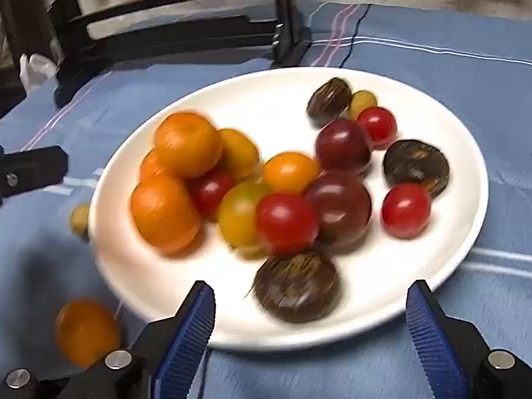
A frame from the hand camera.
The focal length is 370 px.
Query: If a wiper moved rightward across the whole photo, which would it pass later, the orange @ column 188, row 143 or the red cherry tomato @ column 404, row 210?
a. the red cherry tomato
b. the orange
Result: a. the red cherry tomato
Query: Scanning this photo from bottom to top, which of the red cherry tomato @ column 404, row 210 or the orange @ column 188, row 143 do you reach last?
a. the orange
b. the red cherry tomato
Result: a. the orange
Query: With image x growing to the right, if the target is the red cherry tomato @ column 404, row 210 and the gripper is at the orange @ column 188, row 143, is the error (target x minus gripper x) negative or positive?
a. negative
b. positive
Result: b. positive
